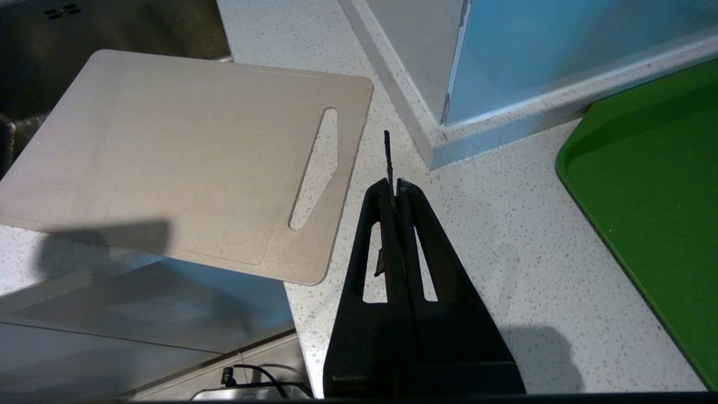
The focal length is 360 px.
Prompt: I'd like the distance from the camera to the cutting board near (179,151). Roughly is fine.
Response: Somewhere near 39 centimetres.

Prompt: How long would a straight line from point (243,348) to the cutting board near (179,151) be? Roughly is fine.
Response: Roughly 94 centimetres.

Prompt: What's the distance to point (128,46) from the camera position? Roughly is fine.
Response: Maybe 66 centimetres.

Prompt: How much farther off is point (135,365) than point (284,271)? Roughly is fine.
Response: About 49 centimetres further away.

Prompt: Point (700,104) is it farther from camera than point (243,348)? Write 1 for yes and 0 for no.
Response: 0

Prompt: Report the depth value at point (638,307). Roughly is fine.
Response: It's roughly 30 centimetres from the lens.

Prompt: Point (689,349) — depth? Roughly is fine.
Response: Maybe 28 centimetres.

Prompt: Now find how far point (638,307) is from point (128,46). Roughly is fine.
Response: That's roughly 86 centimetres.

